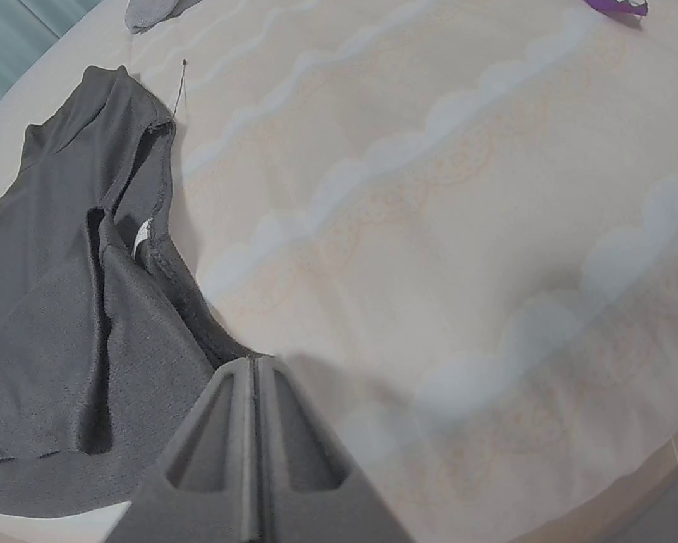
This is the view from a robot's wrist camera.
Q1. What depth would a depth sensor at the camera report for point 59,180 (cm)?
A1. 20.0 centimetres

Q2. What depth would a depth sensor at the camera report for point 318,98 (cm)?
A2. 14.5 centimetres

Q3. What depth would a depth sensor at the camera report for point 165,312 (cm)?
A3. 10.9 centimetres

